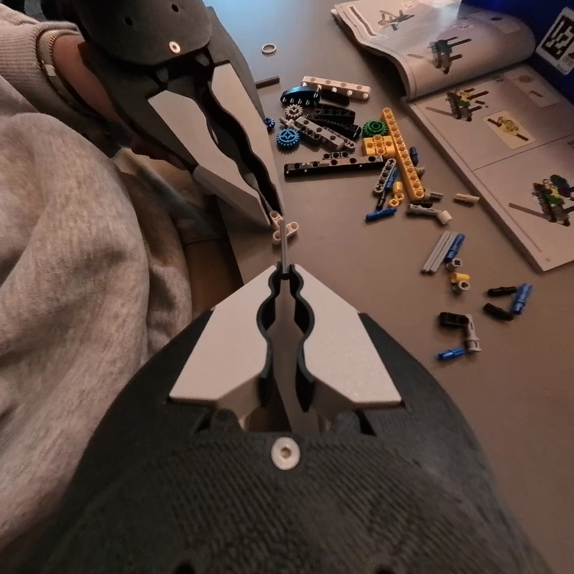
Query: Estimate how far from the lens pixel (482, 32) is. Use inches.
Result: 9.0 in
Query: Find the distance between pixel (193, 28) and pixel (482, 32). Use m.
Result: 0.269 m
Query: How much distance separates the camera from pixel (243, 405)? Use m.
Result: 0.069 m
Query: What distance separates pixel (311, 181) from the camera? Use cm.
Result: 21.3 cm
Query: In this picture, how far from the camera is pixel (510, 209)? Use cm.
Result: 18.6 cm
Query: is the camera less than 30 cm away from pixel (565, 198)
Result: yes
